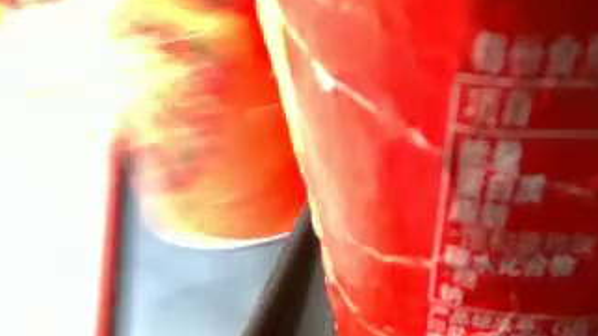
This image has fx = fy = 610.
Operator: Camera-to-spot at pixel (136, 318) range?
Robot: Around 0.24 meters
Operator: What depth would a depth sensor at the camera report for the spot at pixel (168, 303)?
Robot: Around 0.24 meters
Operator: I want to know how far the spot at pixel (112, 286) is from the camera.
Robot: Around 0.25 meters
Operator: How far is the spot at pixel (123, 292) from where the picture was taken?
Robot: Around 0.25 meters
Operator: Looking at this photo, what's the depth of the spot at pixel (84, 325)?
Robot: Around 0.25 meters
